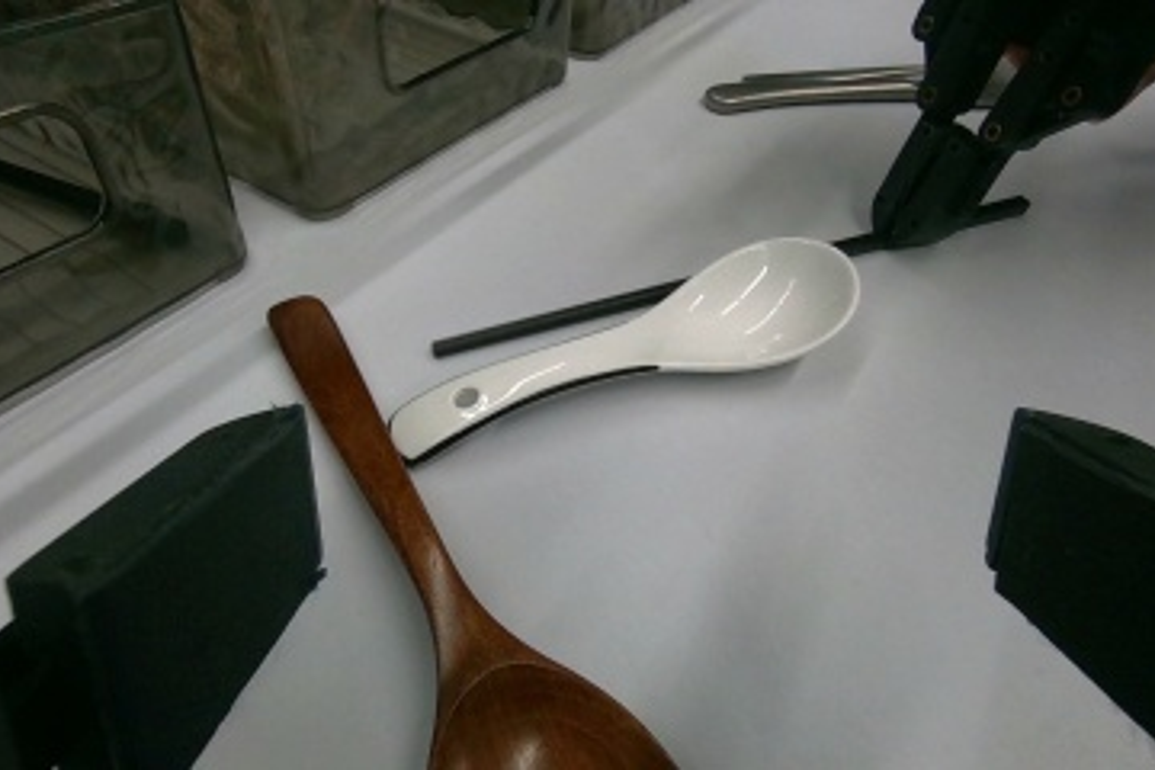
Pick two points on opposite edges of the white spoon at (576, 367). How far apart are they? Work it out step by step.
Actual span ≈ 13.2 cm
Endpoints: (392, 429), (855, 274)
Apparent span = √((855 - 392)² + (429 - 274)²) = 488 px
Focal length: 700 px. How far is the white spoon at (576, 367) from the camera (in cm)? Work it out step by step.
Depth = focal length · actual span / apparent span = 700 · 13.2 / 488 = 18.9 cm
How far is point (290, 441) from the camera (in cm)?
7.9
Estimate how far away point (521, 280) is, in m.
0.22
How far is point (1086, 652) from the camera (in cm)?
7.0
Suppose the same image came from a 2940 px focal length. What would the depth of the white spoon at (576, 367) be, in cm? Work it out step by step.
Depth = focal length · actual span / apparent span = 2940 · 13.2 / 488 = 79.5 cm
